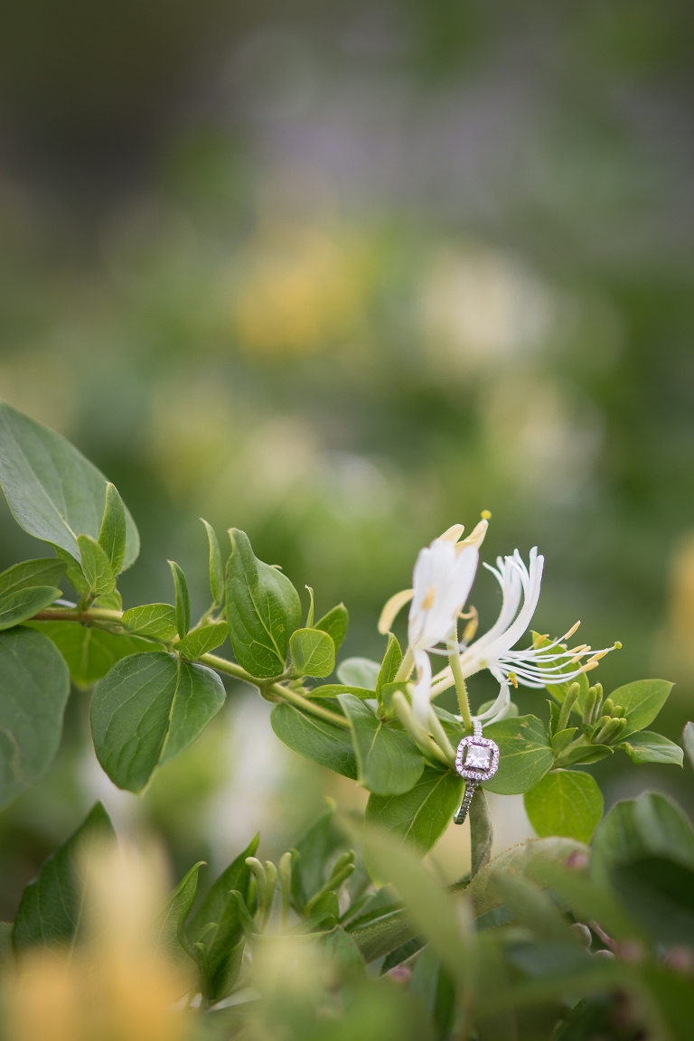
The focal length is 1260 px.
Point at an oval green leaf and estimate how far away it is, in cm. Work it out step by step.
Pixel: (60, 888)
Edge pixels: (18, 952), (102, 806)
Span in the image = √((102 - 18)² + (952 - 806)²) = 168 px
Actual span ≈ 3.4 cm
Distance = focal length · actual span / span in the image = 1260 · 3.4 / 168 = 25.5 cm
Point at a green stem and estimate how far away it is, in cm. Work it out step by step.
Pixel: (204, 660)
Edge pixels: (48, 607), (348, 723)
Span in the image = √((348 - 48)² + (723 - 607)²) = 322 px
Actual span ≈ 6.5 cm
Distance = focal length · actual span / span in the image = 1260 · 6.5 / 322 = 25.4 cm
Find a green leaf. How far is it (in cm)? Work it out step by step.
Pixel: (222, 924)
Edge pixels: (211, 998), (256, 835)
Span in the image = √((256 - 211)² + (998 - 835)²) = 169 px
Actual span ≈ 3.4 cm
Distance = focal length · actual span / span in the image = 1260 · 3.4 / 169 = 25.3 cm
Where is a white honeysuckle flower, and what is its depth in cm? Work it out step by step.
Pixel: (439, 604)
Edge pixels: (417, 720), (458, 525)
Span in the image = √((458 - 417)² + (720 - 525)²) = 199 px
Actual span ≈ 3.6 cm
Distance = focal length · actual span / span in the image = 1260 · 3.6 / 199 = 22.8 cm
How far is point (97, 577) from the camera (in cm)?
25.2
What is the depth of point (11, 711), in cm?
22.6
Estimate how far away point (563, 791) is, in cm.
26.0
